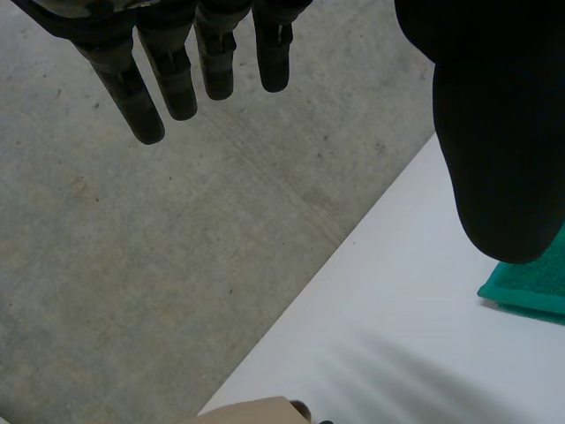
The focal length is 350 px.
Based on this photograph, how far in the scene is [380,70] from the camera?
0.74 meters

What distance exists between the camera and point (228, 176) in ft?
2.09

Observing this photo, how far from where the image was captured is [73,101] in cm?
57.5

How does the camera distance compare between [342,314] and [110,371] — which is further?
[110,371]

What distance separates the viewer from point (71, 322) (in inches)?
21.83

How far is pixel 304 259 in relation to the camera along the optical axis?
667 millimetres

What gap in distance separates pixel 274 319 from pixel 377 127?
1.452 feet

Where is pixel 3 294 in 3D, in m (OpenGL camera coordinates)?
(-0.434, -0.124, -0.533)

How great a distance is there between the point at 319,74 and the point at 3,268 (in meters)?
0.65

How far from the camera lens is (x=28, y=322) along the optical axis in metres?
0.54

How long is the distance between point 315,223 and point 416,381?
40.7 cm

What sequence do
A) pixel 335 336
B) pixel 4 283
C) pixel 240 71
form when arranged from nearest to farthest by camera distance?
pixel 335 336, pixel 4 283, pixel 240 71

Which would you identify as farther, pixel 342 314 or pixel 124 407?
pixel 124 407

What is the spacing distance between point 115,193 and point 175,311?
0.23 meters

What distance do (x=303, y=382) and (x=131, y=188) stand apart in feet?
1.36

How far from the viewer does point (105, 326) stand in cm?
56.8

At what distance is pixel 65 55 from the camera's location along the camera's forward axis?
0.58 metres

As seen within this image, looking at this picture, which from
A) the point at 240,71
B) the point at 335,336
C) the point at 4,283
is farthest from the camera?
the point at 240,71

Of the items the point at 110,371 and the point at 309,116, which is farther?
the point at 309,116

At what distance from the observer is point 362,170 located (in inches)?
28.03

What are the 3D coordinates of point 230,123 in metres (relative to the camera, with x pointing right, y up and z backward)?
(-0.098, 0.171, -0.645)

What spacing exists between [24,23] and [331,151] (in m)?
0.57

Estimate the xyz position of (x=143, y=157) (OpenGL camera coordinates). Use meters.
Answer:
(-0.243, 0.100, -0.599)
